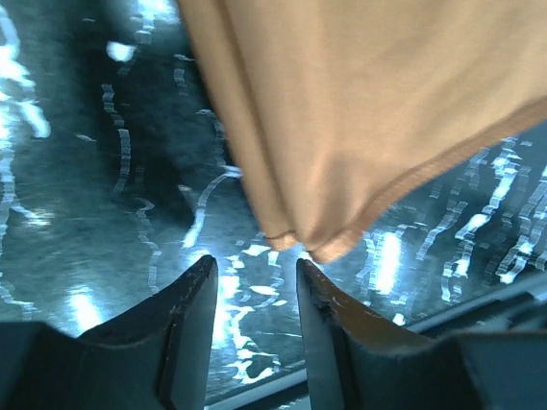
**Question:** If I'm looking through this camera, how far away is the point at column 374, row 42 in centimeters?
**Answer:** 14.0 centimetres

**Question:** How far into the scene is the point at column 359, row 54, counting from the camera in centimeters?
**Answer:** 14.0 centimetres

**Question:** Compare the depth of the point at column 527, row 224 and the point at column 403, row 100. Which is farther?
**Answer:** The point at column 527, row 224

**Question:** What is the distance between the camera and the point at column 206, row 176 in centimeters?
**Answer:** 14.4 centimetres

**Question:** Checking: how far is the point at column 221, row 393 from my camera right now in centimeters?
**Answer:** 22.3 centimetres

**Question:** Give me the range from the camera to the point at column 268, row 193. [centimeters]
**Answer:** 14.9 centimetres

